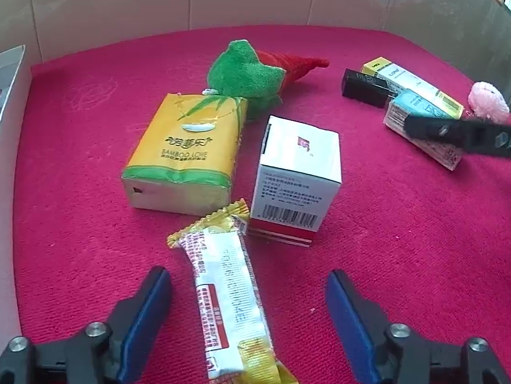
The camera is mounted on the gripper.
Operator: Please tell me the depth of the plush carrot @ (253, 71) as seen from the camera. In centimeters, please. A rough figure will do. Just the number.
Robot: 17
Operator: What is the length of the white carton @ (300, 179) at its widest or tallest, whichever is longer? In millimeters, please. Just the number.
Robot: 56
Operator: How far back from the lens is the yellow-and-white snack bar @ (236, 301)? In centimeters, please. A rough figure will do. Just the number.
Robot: 10
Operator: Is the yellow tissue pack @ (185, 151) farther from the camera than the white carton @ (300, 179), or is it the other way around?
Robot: yellow tissue pack
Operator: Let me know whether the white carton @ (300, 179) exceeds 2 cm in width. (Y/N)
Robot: Y
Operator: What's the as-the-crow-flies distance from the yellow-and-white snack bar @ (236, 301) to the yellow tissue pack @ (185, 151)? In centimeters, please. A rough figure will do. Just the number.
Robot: 8
